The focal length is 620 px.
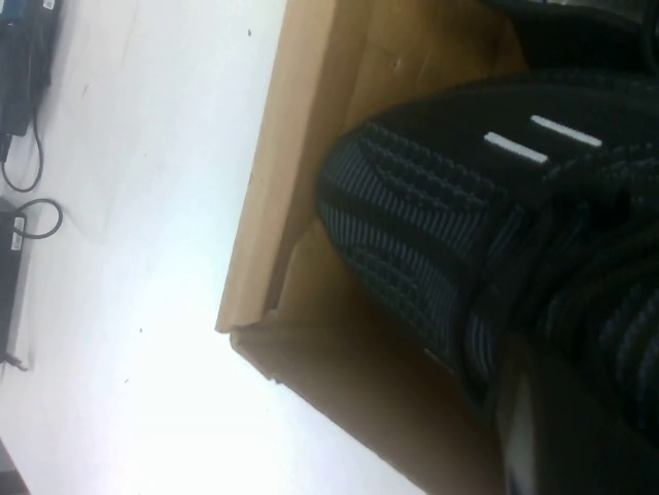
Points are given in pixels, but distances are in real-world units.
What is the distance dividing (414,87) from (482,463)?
162 mm

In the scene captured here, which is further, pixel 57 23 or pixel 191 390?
pixel 57 23

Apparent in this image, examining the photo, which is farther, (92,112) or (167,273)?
(92,112)

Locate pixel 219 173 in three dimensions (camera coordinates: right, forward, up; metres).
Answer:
(-0.080, 0.493, 0.064)

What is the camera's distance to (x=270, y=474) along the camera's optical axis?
0.421 metres

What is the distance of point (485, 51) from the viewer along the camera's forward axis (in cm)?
30.3

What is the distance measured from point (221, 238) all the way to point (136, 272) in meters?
0.136

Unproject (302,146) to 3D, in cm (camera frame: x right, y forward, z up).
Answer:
(-0.7, 24.1, 4.2)

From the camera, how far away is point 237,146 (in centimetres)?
47.8

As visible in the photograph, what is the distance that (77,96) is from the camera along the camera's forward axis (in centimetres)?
70.6

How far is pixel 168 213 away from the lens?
54.6cm

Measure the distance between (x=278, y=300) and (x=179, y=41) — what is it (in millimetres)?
379

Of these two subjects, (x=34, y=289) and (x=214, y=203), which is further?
(x=34, y=289)

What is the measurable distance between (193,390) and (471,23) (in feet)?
1.131

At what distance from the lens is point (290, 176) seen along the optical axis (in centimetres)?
24.2

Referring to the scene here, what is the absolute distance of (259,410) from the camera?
1.425 ft

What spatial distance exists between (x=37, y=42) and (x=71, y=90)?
6.5 centimetres

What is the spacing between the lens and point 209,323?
0.487 meters

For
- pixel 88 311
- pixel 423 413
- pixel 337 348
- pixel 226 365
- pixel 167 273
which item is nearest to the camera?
pixel 423 413

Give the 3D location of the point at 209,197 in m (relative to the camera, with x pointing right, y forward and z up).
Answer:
(-0.090, 0.502, 0.046)

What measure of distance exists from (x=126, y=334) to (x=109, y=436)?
9.8 cm

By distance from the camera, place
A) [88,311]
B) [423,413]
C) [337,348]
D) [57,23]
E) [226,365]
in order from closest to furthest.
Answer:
1. [423,413]
2. [337,348]
3. [226,365]
4. [88,311]
5. [57,23]

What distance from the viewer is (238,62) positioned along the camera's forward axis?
1.594 ft
